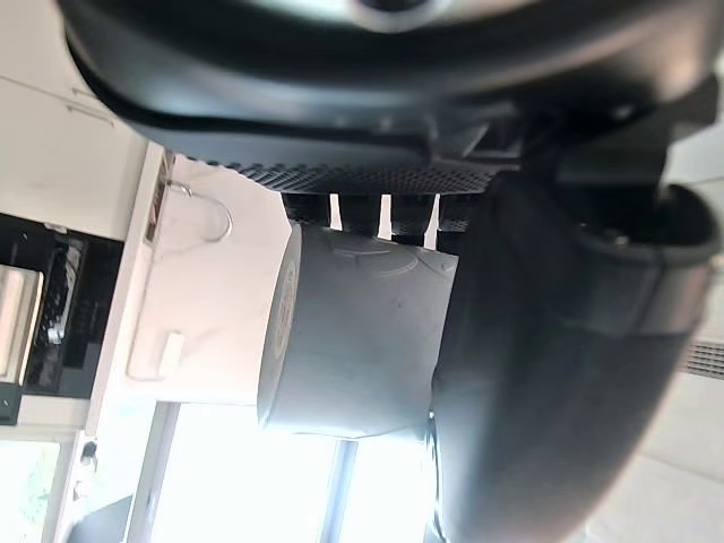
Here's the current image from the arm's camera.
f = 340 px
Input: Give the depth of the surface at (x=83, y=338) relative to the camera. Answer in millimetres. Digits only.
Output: 1015
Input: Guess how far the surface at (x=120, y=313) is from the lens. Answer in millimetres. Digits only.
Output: 1034
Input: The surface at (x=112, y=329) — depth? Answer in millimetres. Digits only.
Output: 1020
